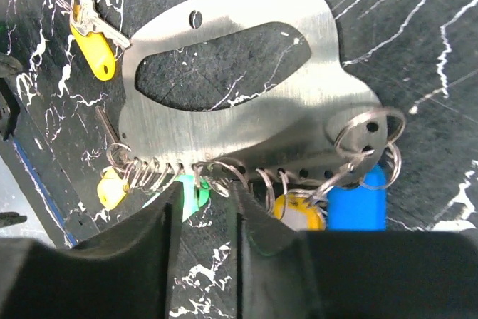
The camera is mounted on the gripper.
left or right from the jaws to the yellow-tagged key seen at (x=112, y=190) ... left
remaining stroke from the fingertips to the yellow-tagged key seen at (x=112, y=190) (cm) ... 4.5
